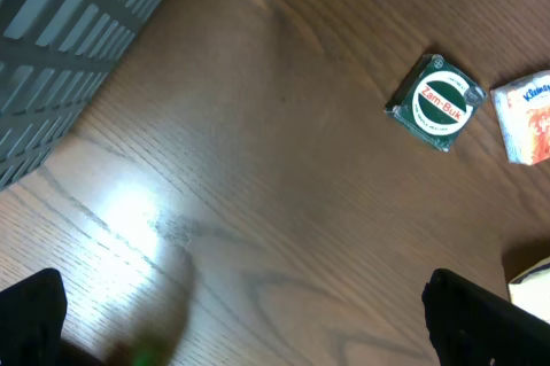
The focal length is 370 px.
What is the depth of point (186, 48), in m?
0.333
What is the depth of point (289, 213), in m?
0.360
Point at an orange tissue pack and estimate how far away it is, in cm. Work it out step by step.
Pixel: (531, 101)
Endpoints: (524, 79), (545, 158)
Span in pixels = √((545 − 524)² + (158 − 79)²) = 82 px
Real span ≈ 7.5 cm
Depth = focal length × real span / span in pixels = 370 × 7.5 / 82 = 33.8 cm
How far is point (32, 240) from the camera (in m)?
0.353
